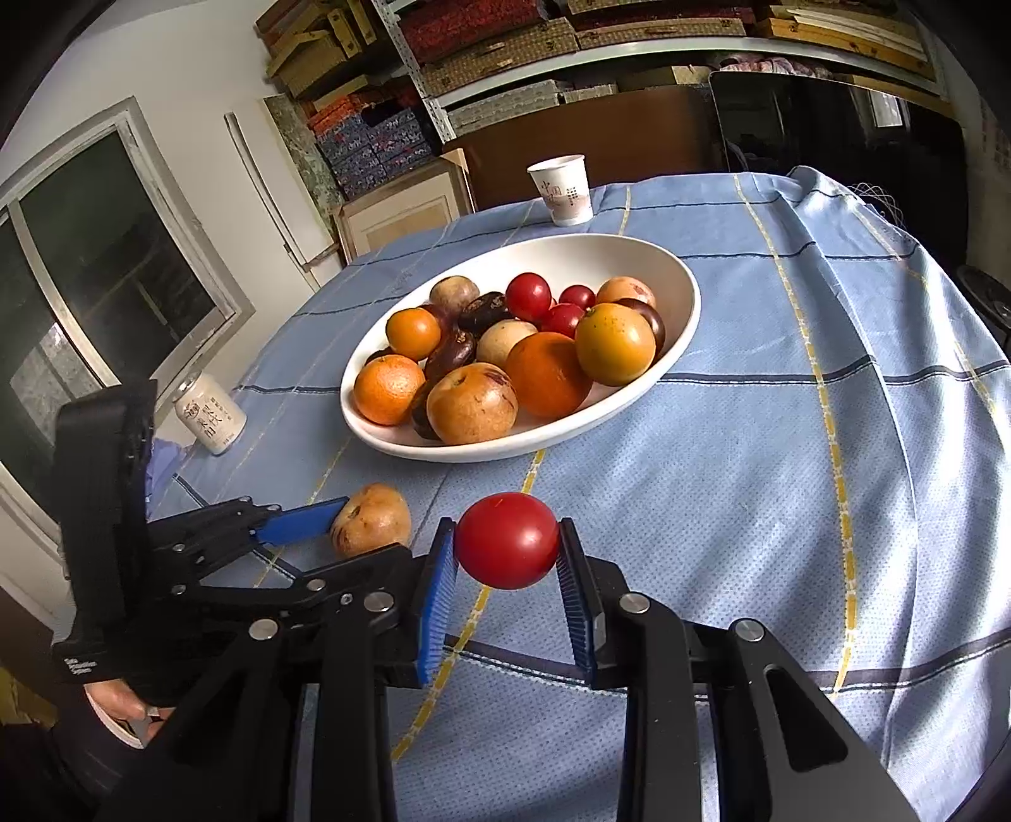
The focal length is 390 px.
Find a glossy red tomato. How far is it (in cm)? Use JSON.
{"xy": [506, 540], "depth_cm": 10.4}
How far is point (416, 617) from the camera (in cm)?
7.3
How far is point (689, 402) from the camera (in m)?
0.196
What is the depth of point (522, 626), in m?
0.149
